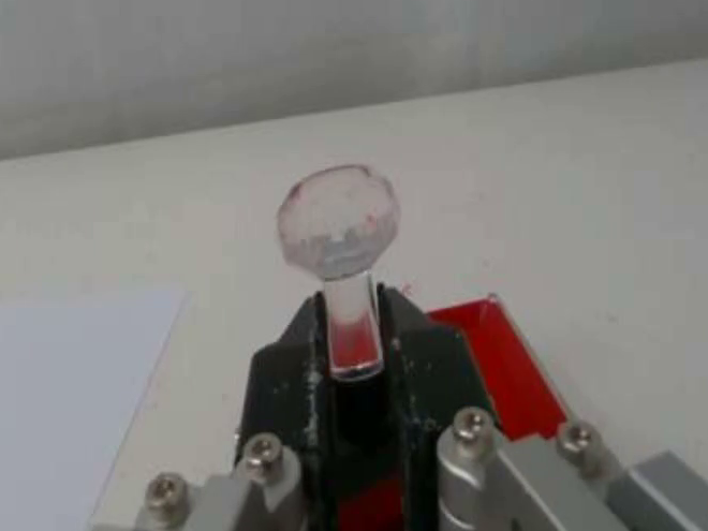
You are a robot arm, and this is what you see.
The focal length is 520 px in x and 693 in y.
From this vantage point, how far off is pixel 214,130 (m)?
0.449 m.
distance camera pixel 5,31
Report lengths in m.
0.433 m.
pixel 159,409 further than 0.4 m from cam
No.
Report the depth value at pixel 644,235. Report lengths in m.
0.285 m.
